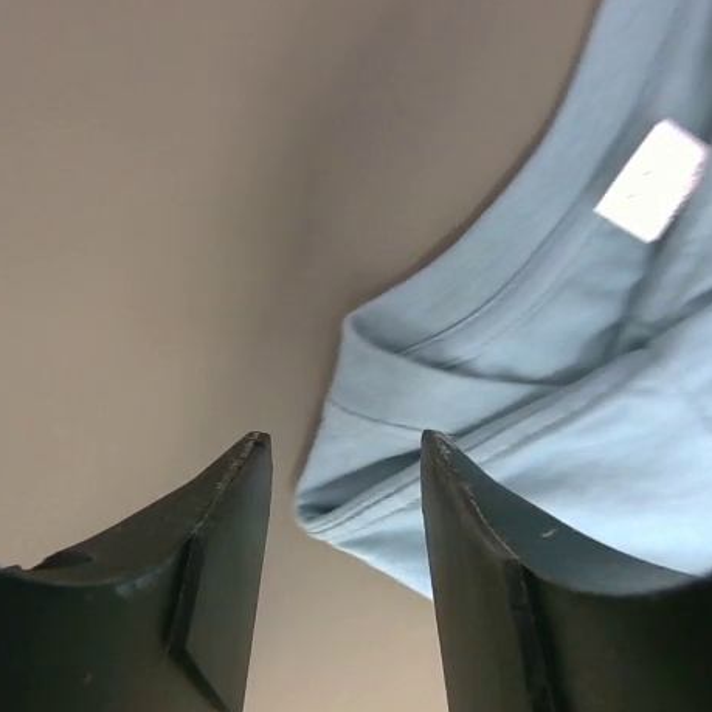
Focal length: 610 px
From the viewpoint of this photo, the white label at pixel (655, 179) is 15.3 cm away.
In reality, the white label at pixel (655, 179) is 1.8 cm wide.
